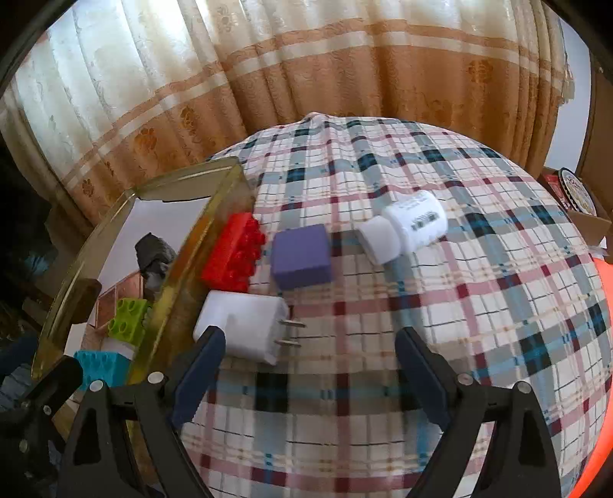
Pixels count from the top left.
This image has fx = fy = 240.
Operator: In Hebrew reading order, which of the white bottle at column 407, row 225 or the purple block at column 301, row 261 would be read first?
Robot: the white bottle
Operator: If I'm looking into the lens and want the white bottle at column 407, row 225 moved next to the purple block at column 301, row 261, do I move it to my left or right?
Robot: right
